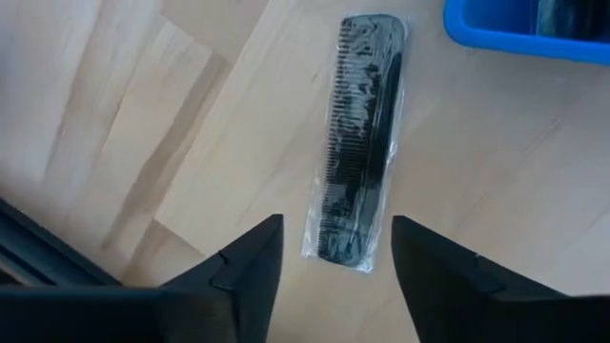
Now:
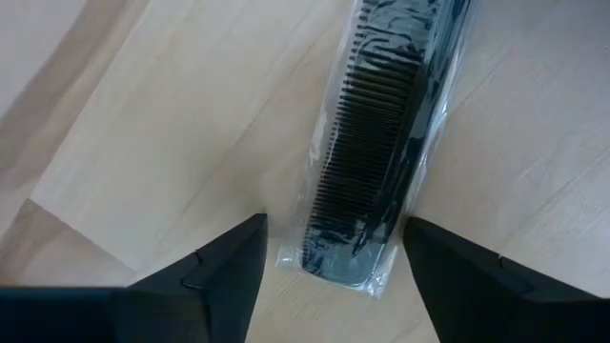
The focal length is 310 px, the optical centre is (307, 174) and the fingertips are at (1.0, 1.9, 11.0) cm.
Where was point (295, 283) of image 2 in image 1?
[313, 265]
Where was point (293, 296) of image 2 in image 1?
[311, 275]
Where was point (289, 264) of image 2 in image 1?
[309, 252]
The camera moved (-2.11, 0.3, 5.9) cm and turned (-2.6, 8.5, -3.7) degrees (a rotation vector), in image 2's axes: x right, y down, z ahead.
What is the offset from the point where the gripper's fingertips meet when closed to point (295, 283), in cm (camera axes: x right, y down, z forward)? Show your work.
In image 1: (313, 265)
Lens distortion: small
Corrected for the turn = (313, 265) rotated by (2.6, -8.5, 3.7) degrees = (262, 249)
Parallax in y = 249 - 283 = -34 px
Pixels from centre = 249 - 174 = 75 px
Depth = (focal length × move down - pixels from centre × move ahead) / parallax = (310 × 0.3 - 75 × 5.9) / (-34) = (93 - 442.5) / (-34) = -349.5 / (-34) = 10.3 cm
Right of the camera = (x - centre x) × depth / focal length = (295 - 307) × 10.3 / 310 = -0.4 cm
Down from the camera = (y - centre y) × depth / focal length = (283 - 174) × 10.3 / 310 = 3.6 cm
Offset = (right, down, depth) - fingertips = (-0.4, 3.6, 10.3) - (1.0, 1.9, 11.0) = (-1.4, 1.7, -0.7) cm
Between the fingers? maybe
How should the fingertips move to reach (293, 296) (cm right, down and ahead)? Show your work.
In image 1: (311, 275)
Lens distortion: small
Corrected for the turn = (311, 275) rotated by (2.6, -8.5, 3.7) degrees = (259, 259)
Parallax in y = 259 - 296 = -37 px
Pixels from centre = 259 - 174 = 85 px
Depth = (focal length × move down - pixels from centre × move ahead) / parallax = (310 × 0.3 - 85 × 5.9) / (-37) = (93 - 501.5) / (-37) = -408.5 / (-37) = 11.0 cm
Right of the camera = (x - centre x) × depth / focal length = (293 - 307) × 11.0 / 310 = -0.5 cm
Down from the camera = (y - centre y) × depth / focal length = (296 - 174) × 11.0 / 310 = 4.3 cm
Offset = (right, down, depth) - fingertips = (-0.5, 4.3, 11.0) - (1.0, 1.9, 11.0) = (-1.5, 2.4, 0.0) cm
Between the fingers? no
